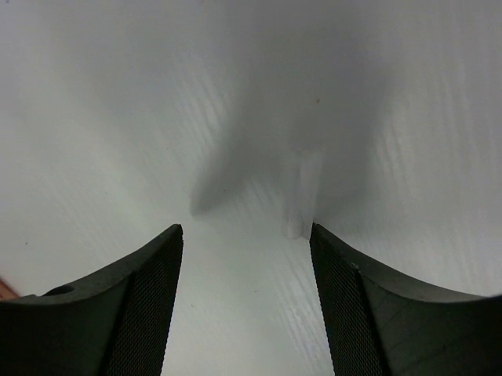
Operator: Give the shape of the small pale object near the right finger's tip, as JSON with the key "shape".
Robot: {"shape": "small elongated cylinder"}
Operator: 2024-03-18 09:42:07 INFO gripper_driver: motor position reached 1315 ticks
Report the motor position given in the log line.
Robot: 1315 ticks
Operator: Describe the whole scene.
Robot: Two dark gripper fingers reach in from the bottom of the view over a plain, pale grey surface. A small, pale, translucent-looking object is near the tip of the right finger, and soft shadows fall across the surface. A bit of something orange-brown shows at the lower left edge.
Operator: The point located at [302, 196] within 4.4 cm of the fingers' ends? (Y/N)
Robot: Y.
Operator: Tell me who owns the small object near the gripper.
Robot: Can't tell from the photo.
